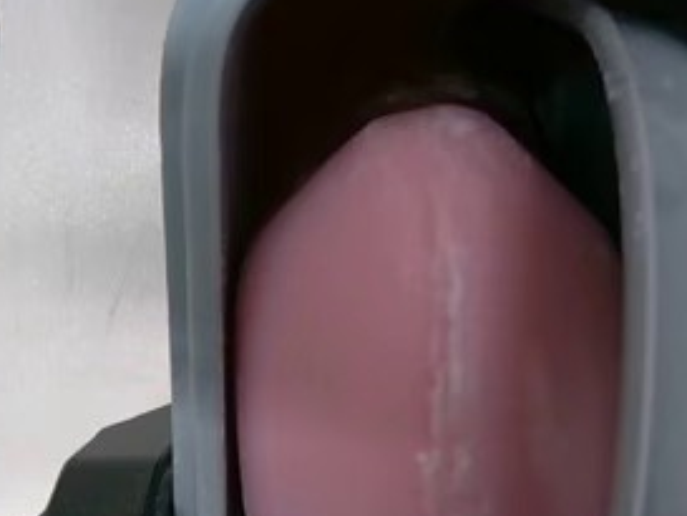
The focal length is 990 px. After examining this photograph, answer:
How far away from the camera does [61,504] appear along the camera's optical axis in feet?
0.22

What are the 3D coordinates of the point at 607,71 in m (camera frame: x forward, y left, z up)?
(0.059, -0.016, 0.011)

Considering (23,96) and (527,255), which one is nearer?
(527,255)

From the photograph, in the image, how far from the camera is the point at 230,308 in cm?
6.6

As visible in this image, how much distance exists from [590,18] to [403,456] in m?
0.03

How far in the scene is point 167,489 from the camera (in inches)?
2.67

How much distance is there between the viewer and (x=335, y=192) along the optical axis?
0.203ft

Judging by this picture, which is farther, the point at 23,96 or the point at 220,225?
the point at 23,96

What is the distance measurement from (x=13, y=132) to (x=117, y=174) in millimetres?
15

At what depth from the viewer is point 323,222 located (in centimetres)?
6.2

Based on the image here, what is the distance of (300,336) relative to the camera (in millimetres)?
61

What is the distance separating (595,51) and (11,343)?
98 mm

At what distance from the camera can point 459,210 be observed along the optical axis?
0.190ft

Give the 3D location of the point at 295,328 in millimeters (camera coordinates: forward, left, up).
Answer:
(61, 3, -4)

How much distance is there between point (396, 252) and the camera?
58 mm

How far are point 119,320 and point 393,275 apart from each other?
0.09 meters

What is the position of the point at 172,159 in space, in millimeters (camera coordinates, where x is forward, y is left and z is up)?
(61, 10, 6)

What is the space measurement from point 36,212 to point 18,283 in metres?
0.01

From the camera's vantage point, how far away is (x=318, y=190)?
6.3cm

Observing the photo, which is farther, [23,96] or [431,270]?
[23,96]
